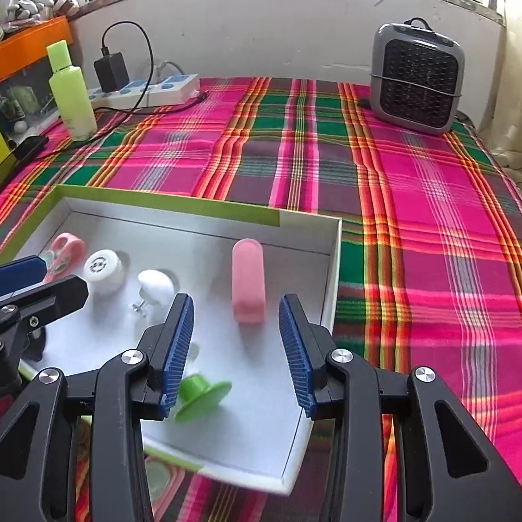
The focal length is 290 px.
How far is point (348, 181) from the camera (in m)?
0.237
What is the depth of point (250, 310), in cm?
14.5
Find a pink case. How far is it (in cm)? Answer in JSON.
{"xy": [247, 288], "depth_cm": 15.0}
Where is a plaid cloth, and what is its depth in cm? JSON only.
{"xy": [447, 284], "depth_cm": 15.6}
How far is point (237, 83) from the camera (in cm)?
43.3
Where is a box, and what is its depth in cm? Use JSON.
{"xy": [252, 443], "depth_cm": 11.3}
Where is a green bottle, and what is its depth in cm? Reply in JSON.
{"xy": [67, 82], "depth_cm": 30.0}
